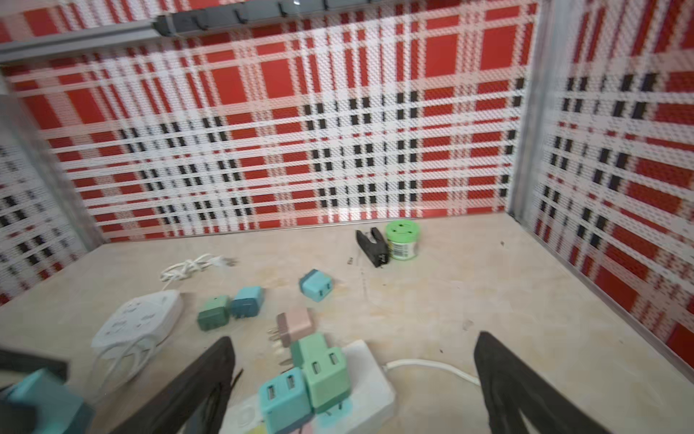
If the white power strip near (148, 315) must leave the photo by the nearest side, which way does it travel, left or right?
left
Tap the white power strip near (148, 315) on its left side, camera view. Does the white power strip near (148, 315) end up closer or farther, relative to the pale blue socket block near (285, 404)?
closer
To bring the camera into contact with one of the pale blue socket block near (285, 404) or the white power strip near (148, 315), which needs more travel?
the white power strip
